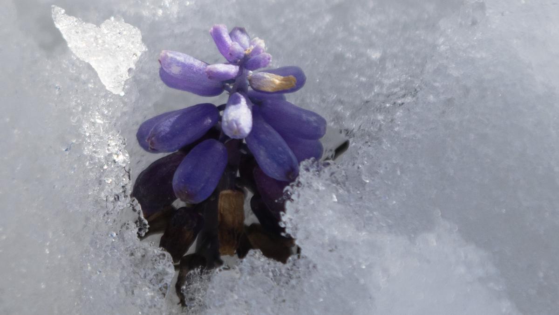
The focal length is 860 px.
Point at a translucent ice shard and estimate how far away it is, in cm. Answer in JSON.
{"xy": [103, 46], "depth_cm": 8.0}
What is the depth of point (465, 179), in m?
0.071
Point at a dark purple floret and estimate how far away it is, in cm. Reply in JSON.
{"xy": [176, 128], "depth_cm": 6.9}
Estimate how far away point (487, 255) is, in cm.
6.9
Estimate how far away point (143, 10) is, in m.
0.087
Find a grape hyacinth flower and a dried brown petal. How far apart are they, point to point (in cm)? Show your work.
Grape hyacinth flower: pixel (226, 148), depth ~ 7.1 cm
Dried brown petal: pixel (230, 220), depth ~ 7.0 cm
Offset across the image ~ 0.6 cm
Depth offset = 7.1 - 7.0 = 0.1 cm
Total distance = sqrt(offset across the image**2 + depth offset**2) = sqrt(0.6**2 + 0.1**2) = 0.6 cm
